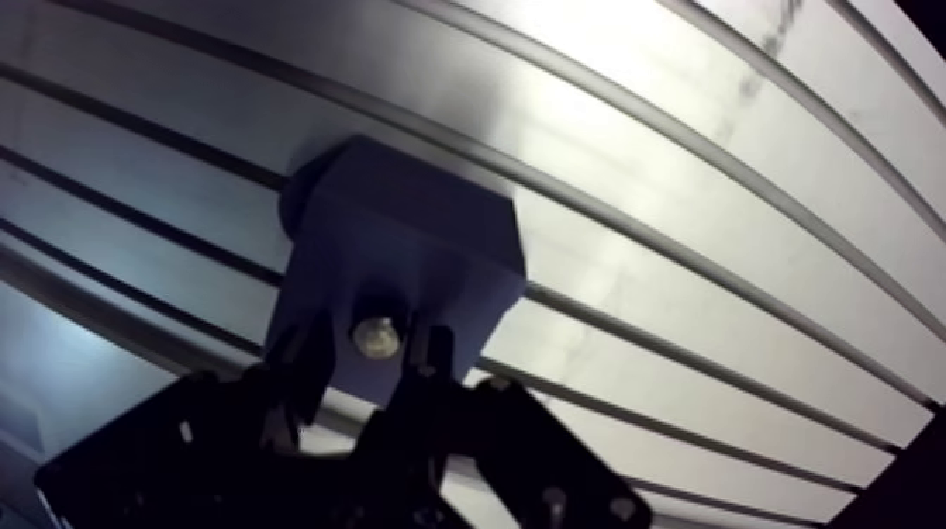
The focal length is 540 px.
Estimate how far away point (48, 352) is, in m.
0.277
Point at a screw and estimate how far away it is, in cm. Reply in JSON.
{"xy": [376, 338], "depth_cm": 17.4}
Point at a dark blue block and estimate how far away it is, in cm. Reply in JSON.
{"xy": [401, 232], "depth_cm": 16.7}
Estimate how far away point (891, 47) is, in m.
0.187
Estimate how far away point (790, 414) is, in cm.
30.0
